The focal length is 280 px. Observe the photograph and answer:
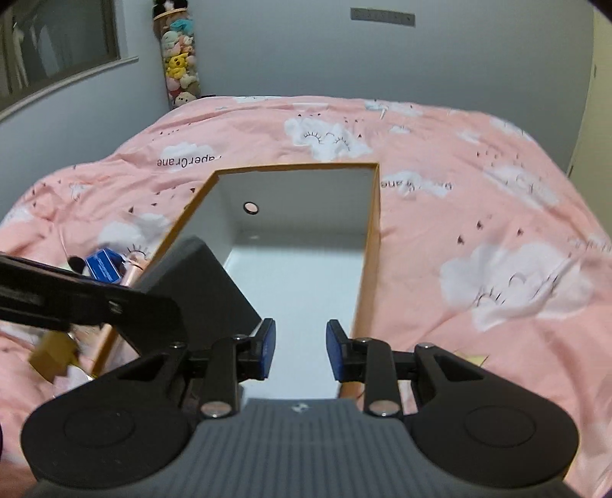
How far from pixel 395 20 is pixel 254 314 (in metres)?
2.04

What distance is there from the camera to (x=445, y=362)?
0.08m

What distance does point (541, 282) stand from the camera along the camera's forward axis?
0.27 m

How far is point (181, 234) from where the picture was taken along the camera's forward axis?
1.024ft

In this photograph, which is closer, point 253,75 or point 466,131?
point 466,131

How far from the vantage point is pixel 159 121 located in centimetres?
104.1

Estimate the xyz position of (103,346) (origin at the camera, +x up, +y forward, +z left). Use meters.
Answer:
(-0.083, 0.214, 0.185)

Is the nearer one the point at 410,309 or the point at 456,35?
the point at 410,309

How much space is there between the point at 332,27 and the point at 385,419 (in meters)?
2.10

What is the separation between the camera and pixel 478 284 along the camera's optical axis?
1.051ft

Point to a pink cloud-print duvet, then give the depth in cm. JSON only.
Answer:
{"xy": [478, 215], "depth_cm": 37.0}

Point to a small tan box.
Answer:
(54,358)

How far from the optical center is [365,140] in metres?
0.75

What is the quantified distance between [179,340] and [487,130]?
1.20 m

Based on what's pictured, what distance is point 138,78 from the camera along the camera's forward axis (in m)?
1.51

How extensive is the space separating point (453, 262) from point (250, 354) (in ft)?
1.02

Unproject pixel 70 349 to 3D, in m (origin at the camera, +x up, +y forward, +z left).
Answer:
(-0.129, 0.296, 0.329)

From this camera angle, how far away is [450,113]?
1.01 m

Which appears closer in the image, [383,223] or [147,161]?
[383,223]

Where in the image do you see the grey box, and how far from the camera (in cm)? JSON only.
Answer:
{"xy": [203, 284], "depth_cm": 16.1}
